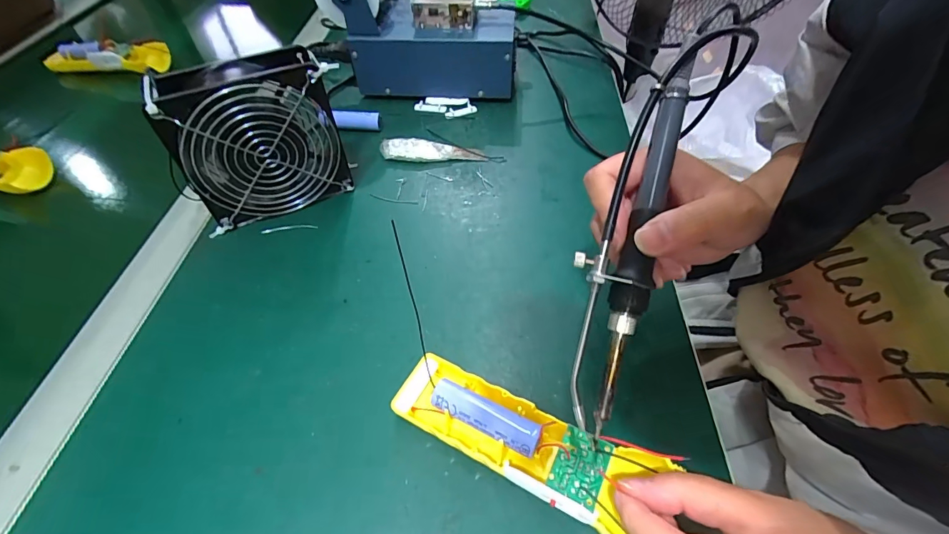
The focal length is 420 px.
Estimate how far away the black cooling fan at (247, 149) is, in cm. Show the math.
Edges: (145, 117), (319, 65)
Real span across the view ≈ 15.3 cm
Span in the image = √((319 - 145)² + (117 - 65)²) = 182 px
Distance = focal length · real span / span in the image = 420 · 15.3 / 182 = 35.3 cm
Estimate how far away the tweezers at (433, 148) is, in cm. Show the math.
Edges: (383, 157), (502, 157)
Real span across the view ≈ 12.2 cm
Span in the image = 502 - 383 = 119 px
Distance = focal length · real span / span in the image = 420 · 12.2 / 119 = 43.1 cm
